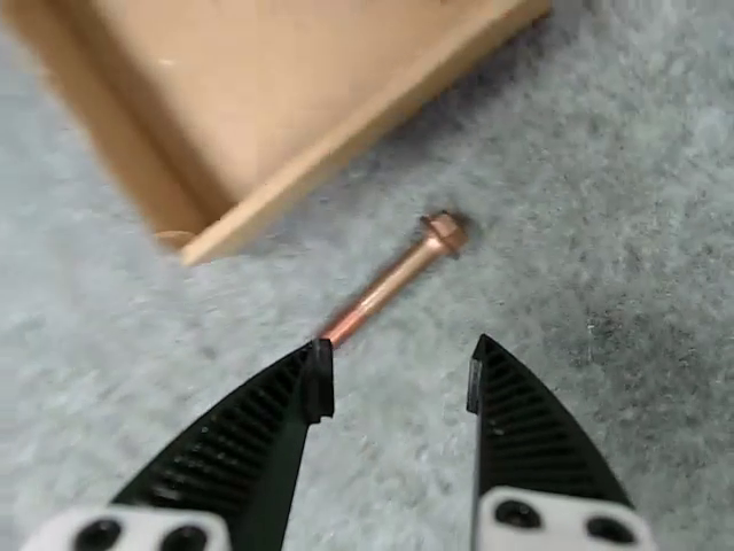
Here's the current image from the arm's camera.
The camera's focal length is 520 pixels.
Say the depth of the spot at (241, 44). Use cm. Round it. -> 21
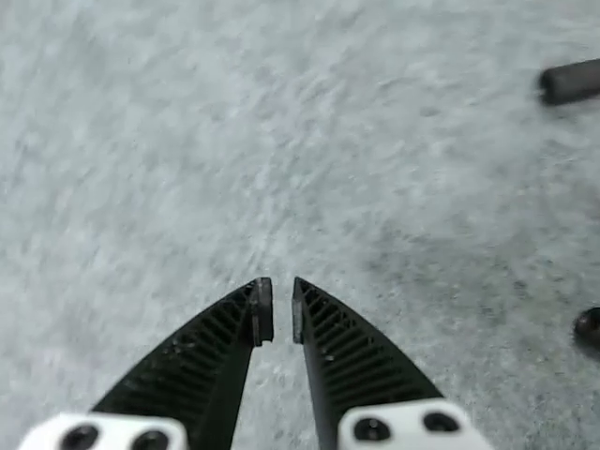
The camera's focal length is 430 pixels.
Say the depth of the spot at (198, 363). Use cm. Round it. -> 10
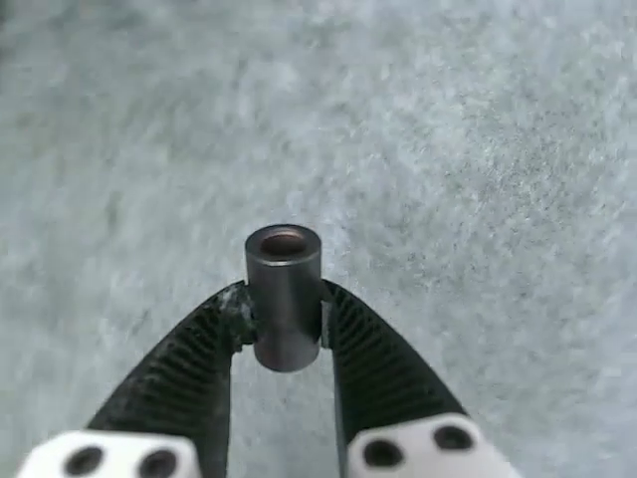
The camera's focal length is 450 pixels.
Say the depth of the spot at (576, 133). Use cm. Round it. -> 21
